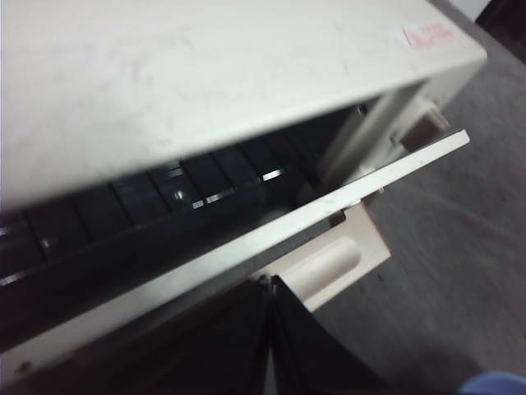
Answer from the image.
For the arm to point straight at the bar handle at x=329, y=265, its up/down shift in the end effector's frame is 2.6 cm down.
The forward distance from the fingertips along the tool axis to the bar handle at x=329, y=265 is 5.8 cm.
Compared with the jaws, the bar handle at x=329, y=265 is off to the right.
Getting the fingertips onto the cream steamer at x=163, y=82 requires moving 3.5 cm to the left, 6.3 cm up and 2.1 cm forward.
